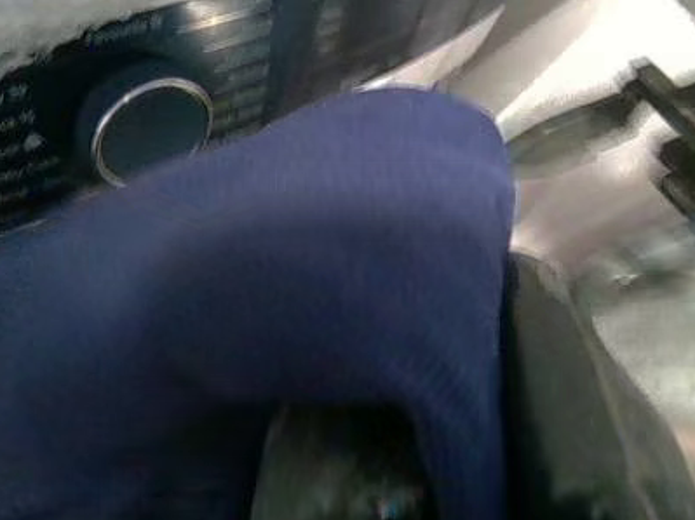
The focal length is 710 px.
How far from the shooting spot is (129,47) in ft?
0.838

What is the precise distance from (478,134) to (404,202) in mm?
20

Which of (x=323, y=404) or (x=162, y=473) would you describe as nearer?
(x=323, y=404)

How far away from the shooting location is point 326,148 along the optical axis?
73 millimetres

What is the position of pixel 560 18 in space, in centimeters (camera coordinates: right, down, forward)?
(16.4, -18.7, 53.0)

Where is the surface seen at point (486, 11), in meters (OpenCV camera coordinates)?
(0.093, -0.167, 0.462)

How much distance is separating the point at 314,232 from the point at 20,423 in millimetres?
53

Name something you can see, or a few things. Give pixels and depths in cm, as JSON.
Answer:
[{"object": "navy garment", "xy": [229, 324], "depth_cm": 6.6}]

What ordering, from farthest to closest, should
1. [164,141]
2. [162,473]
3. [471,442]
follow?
[164,141] → [162,473] → [471,442]

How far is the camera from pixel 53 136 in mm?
258

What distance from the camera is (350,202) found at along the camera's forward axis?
65 millimetres

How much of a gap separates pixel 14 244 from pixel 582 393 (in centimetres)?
8.0

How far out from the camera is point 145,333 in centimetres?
7.2

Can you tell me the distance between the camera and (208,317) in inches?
2.63

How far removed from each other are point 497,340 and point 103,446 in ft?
0.158

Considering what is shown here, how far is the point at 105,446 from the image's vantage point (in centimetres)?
8.4

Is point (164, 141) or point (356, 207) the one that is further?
point (164, 141)

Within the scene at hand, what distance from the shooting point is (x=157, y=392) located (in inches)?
2.93
